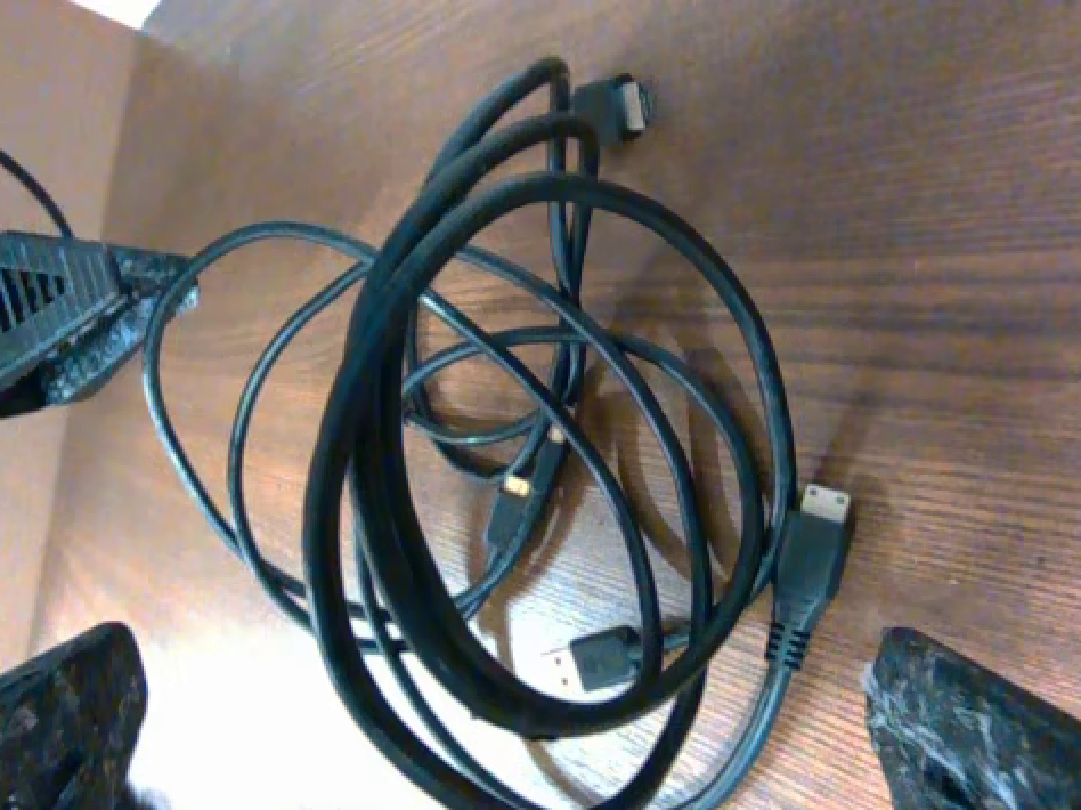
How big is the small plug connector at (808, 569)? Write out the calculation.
Physical size ≈ 4.4 cm
Endpoints: (785, 665), (829, 488)
Size in the image = sqrt((829 - 785)^2 + (665 - 488)^2) = 182 px
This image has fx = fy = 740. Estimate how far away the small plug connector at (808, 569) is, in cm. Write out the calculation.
Distance from the camera = focal length * physical size / size in the image = 740 * 4.4 / 182 = 17.9 cm
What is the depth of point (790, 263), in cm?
20.3
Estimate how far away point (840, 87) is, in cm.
19.9
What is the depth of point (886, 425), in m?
0.178
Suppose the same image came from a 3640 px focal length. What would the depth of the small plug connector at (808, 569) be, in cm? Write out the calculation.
Distance from the camera = focal length * physical size / size in the image = 3640 * 4.4 / 182 = 88.0 cm
